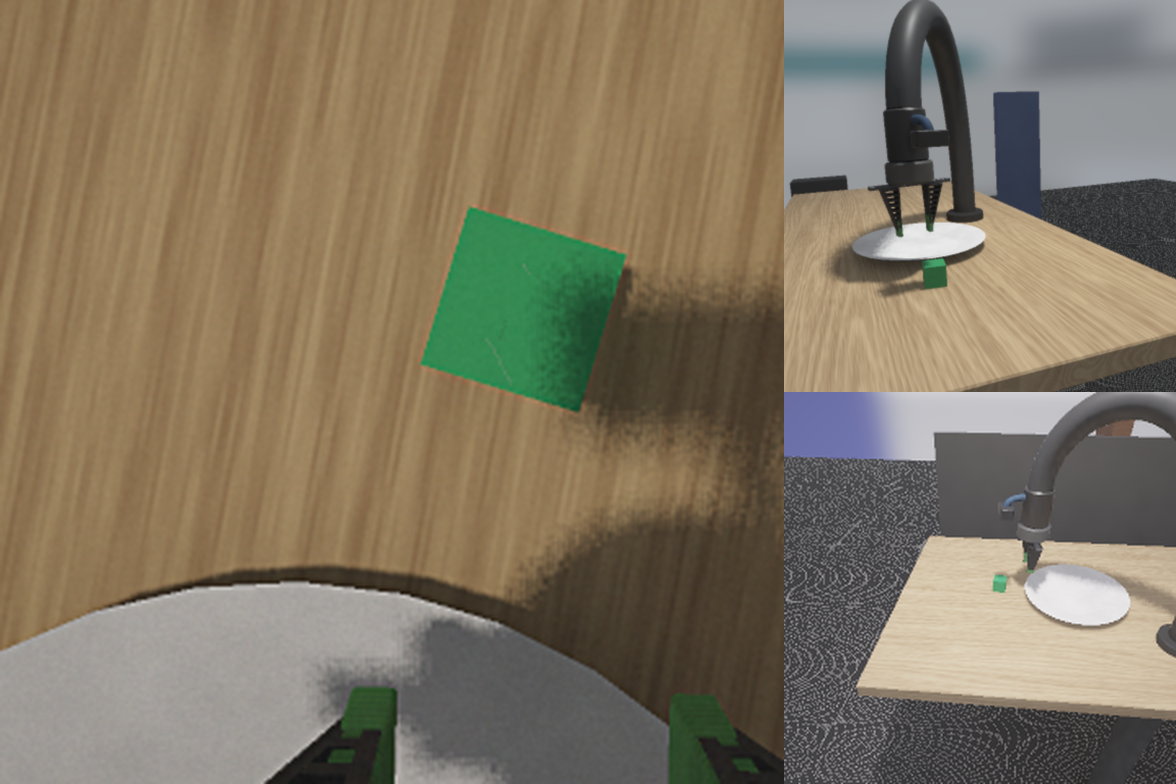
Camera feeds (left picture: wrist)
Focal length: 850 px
(1) How far must you still advance to be level with the cube located at <523, 310> in m?
Solution: Around 0.032 meters to go.
(2) How far vertically does the cube located at <523, 310> sit from the gripper's forward line, in the gripper's own frame in m?
Solution: Move 0.067 meters up.
